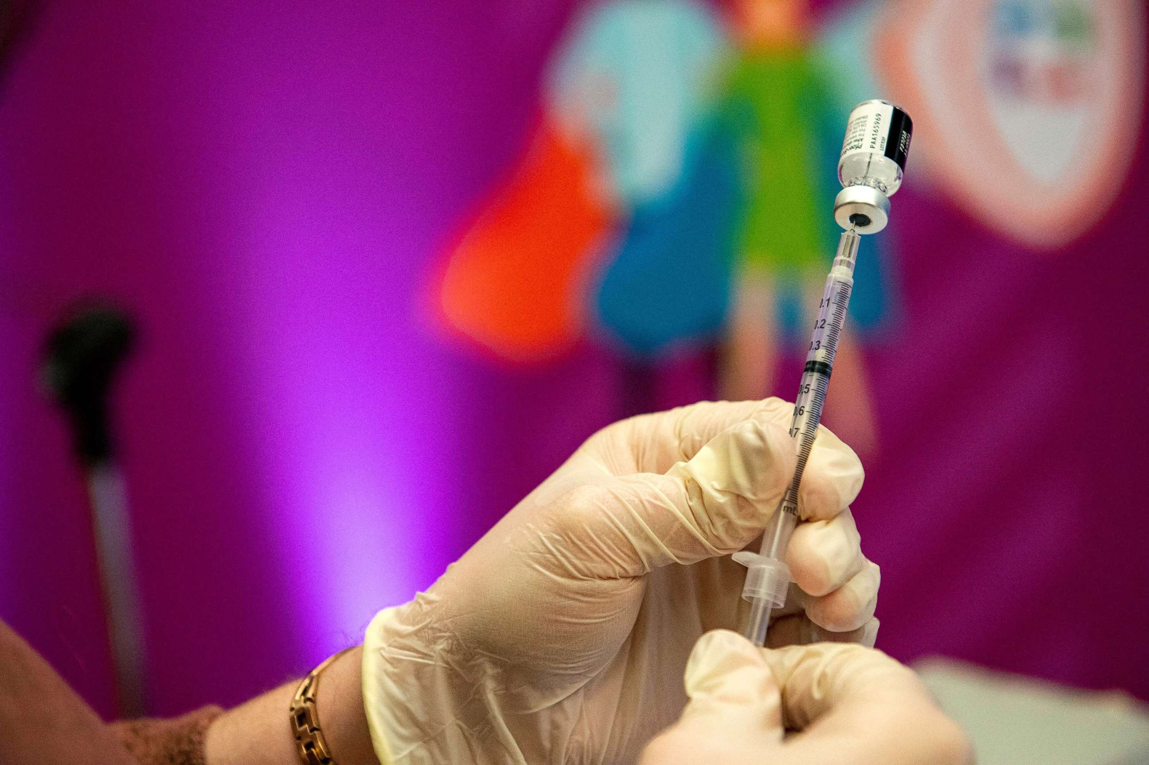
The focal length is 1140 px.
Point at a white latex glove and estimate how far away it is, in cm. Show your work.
Pixel: (611, 592)
Endpoints: (373, 733), (849, 450)
Apparent size = √((849 − 373)² + (733 − 450)²) = 554 px
True size ≈ 13.1 cm
Distance from the camera = focal length × true size / apparent size = 1140 × 13.1 / 554 = 27.0 cm
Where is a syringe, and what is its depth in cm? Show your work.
Pixel: (854, 215)
Endpoints: (753, 637), (886, 104)
Apparent size = √((886 − 753)² + (637 − 104)²) = 549 px
True size ≈ 12.0 cm
Distance from the camera = focal length × true size / apparent size = 1140 × 12.0 / 549 = 24.9 cm
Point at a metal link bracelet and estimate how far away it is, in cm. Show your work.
Pixel: (310, 718)
Endpoints: (308, 764), (315, 668)
Apparent size = √((315 − 308)² + (764 − 668)²) = 96 px
True size ≈ 2.5 cm
Distance from the camera = focal length × true size / apparent size = 1140 × 2.5 / 96 = 29.7 cm
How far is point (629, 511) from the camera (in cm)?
25.6
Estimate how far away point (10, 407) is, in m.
0.43
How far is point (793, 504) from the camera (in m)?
0.26
